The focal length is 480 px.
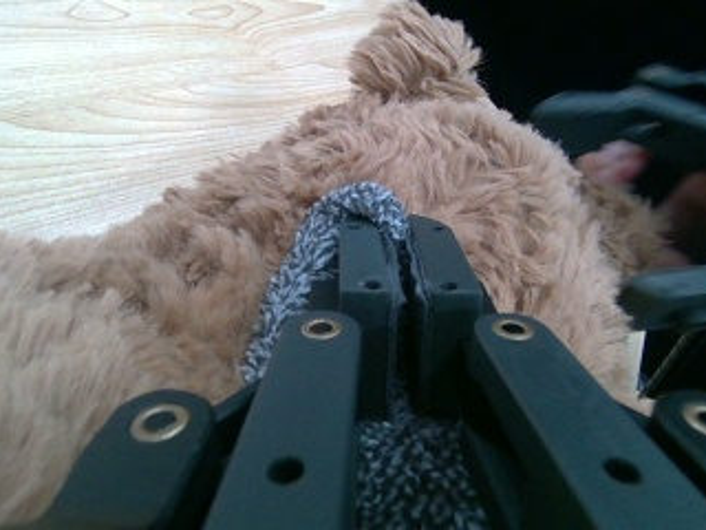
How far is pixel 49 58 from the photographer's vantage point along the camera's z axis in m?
0.207

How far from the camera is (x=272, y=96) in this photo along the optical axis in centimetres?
28.2

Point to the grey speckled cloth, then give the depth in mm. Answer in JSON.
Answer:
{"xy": [356, 210], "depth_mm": 117}

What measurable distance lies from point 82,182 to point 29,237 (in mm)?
32

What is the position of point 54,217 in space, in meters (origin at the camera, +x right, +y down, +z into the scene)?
(-0.108, -0.017, 0.174)

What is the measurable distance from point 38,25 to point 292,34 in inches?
6.30

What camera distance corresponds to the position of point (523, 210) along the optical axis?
0.494 ft

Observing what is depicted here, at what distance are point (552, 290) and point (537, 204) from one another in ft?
0.099

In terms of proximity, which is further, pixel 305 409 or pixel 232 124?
pixel 232 124

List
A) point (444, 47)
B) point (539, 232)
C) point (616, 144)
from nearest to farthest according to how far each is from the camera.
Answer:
point (539, 232) < point (444, 47) < point (616, 144)

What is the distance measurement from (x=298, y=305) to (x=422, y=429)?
1.36 inches

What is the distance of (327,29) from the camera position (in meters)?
0.358

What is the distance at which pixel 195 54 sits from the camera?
261mm

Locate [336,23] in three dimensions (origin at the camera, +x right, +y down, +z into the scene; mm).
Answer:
(-13, -187, 371)

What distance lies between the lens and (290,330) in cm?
7.8

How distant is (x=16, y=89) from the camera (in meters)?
0.191

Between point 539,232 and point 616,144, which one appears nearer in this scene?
point 539,232

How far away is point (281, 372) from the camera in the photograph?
68mm
